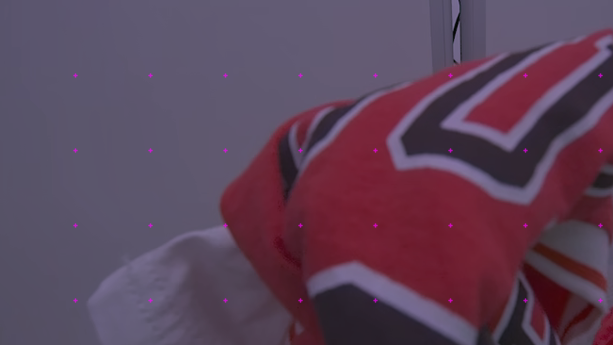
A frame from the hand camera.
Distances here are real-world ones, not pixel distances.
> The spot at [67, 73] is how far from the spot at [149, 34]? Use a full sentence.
The actual distance between the spot at [149, 34] and the spot at [67, 73] is close to 0.120 m.
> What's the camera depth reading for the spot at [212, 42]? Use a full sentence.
Seen from the camera, the spot at [212, 42] lies at a depth of 0.669 m.
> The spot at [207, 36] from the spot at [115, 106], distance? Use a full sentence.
The straight-line distance between the spot at [207, 36] and the spot at [115, 106] is 0.159 m.
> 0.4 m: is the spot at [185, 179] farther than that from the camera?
Yep
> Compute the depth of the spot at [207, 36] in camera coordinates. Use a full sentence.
The depth at the spot at [207, 36] is 0.667 m.
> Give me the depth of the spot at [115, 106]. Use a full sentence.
The distance between the camera and the spot at [115, 106] comes out to 0.702 m.
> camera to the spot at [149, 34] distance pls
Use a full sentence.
The camera is separated from the spot at [149, 34] by 0.672 m.
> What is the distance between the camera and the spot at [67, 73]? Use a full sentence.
The distance between the lens and the spot at [67, 73] is 0.693 m.
